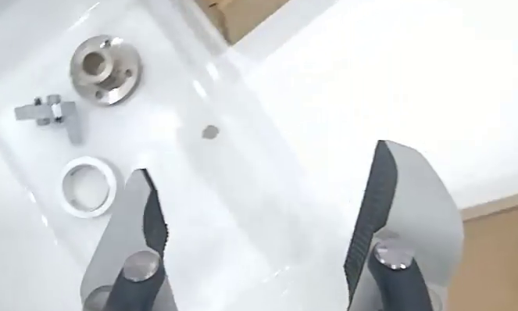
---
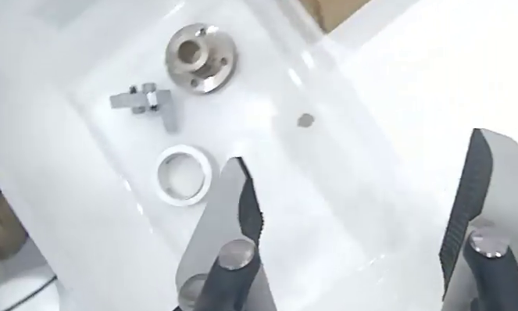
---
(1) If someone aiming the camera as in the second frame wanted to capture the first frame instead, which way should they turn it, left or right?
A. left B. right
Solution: B. right
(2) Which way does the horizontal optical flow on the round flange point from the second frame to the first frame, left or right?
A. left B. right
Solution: A. left
